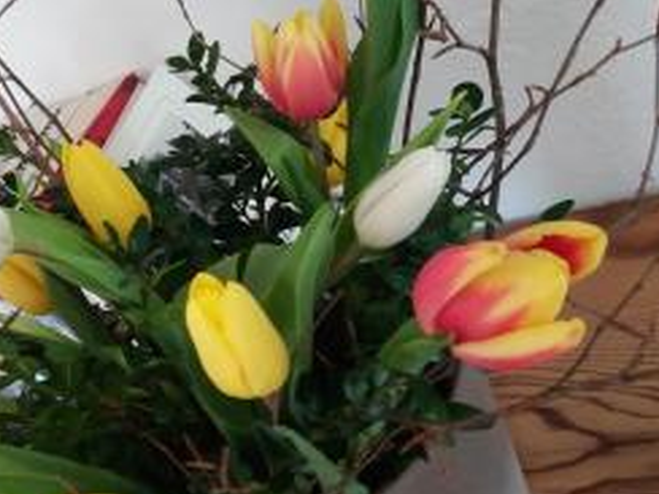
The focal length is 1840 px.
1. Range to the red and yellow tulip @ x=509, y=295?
677 millimetres.
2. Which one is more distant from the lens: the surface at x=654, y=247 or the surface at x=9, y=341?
The surface at x=654, y=247.
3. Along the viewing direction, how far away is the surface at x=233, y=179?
816 millimetres.
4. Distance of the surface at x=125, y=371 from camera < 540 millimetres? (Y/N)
N.
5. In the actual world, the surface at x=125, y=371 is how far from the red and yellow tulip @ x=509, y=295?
174 millimetres.
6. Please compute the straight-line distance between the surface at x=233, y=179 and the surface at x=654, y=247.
290 millimetres.
